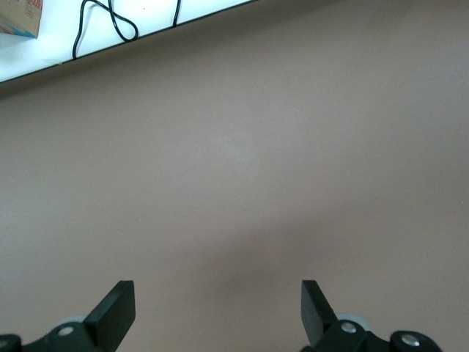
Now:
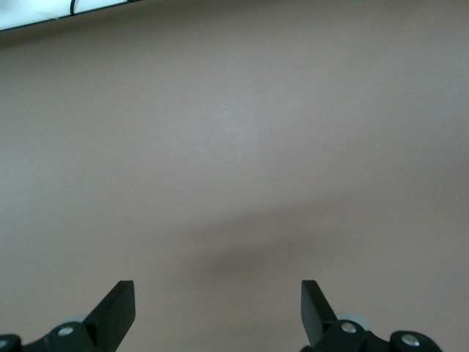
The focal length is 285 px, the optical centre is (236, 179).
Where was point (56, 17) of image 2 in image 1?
[60, 63]
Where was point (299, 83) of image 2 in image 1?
[293, 102]
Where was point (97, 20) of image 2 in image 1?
[96, 62]
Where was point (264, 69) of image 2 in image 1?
[258, 92]
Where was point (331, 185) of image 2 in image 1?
[334, 199]
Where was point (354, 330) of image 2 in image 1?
on the gripper
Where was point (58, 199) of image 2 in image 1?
[69, 234]
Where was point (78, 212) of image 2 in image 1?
[88, 245]
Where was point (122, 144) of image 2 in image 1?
[127, 176]
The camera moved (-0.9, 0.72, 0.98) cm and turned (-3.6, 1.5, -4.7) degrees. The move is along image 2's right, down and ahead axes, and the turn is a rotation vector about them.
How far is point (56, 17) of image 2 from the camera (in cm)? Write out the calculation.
Same point in image 1: (60, 63)
Lens distortion: small
Without the rotation = (60, 63) rotated by (3.6, -1.5, 4.7) degrees = (55, 24)
Disparity in y = 24 - 17 = 7 px, too small to triangulate
Depth by eye: about 54.5 cm
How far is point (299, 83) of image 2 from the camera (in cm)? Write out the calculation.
Same point in image 1: (293, 102)
Lens distortion: small
Without the rotation = (293, 102) rotated by (3.6, -1.5, 4.7) degrees = (293, 88)
Disparity in x = 293 - 299 = -6 px, too small to triangulate
Depth by eye: about 53.5 cm
